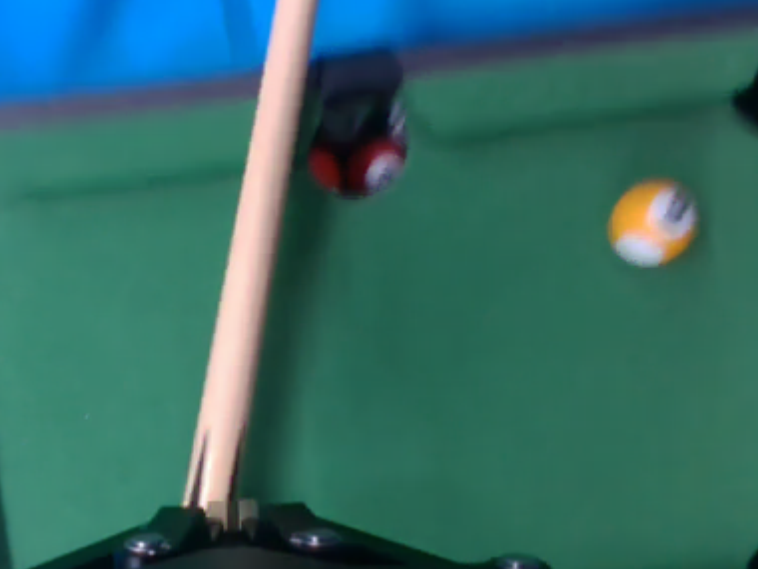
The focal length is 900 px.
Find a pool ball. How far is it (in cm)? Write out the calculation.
Pixel: (653, 226)
Edge pixels: (624, 195), (681, 251)
Size in the image = sqrt((681 - 624)^2 + (251 - 195)^2) = 80 px
Actual size ≈ 2.5 cm
Depth = focal length * actual size / size in the image = 900 * 2.5 / 80 = 28.1 cm
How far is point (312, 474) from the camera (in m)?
0.317
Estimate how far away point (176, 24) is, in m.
0.343
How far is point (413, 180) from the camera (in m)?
0.305
